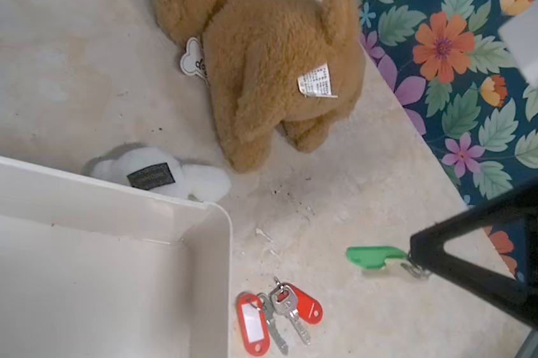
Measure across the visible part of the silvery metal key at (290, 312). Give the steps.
True size ≈ 5.5 cm
Opposite edges: (277, 286), (306, 344)
Size in the image = √((306 − 277)² + (344 − 286)²) = 65 px
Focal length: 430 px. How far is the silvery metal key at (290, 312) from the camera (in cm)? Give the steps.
Depth = focal length × true size / size in the image = 430 × 5.5 / 65 = 36.4 cm
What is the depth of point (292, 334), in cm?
37.5
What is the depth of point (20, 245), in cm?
22.8
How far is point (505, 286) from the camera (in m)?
0.178
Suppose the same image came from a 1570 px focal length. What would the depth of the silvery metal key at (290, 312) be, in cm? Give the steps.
Depth = focal length × true size / size in the image = 1570 × 5.5 / 65 = 132.8 cm
